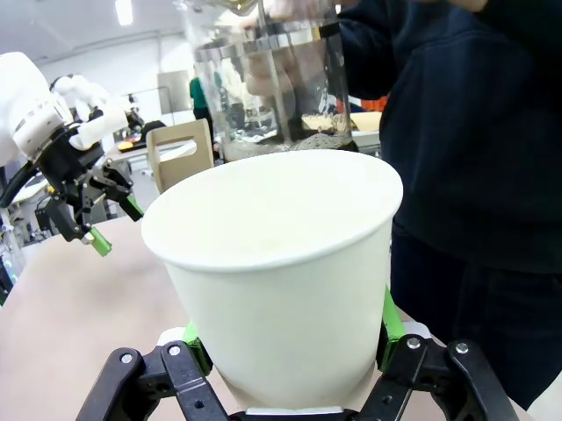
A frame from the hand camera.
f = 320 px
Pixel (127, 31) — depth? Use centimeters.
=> 454 centimeters from the camera.
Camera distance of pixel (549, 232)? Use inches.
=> I'd estimate 9 inches.
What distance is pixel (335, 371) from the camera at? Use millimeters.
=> 92 millimeters or so.
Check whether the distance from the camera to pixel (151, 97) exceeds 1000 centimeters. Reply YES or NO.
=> NO
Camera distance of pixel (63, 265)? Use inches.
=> It's roughly 22 inches from the lens.
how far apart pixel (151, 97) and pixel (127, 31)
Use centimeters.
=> About 142 centimeters, straight-line.
